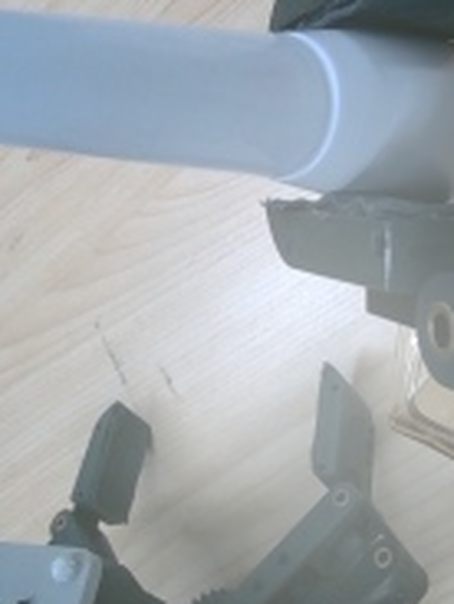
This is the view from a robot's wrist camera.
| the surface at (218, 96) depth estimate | 0.075 m. |
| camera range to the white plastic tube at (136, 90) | 0.072 m. |
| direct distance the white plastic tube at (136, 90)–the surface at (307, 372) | 0.206 m. |
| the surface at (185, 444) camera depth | 0.302 m. |
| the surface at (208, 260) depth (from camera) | 0.282 m. |
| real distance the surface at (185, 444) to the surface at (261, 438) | 0.035 m. |
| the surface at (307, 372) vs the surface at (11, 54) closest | The surface at (11, 54). |
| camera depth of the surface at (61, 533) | 0.272 m. |
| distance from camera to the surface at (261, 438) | 0.283 m. |
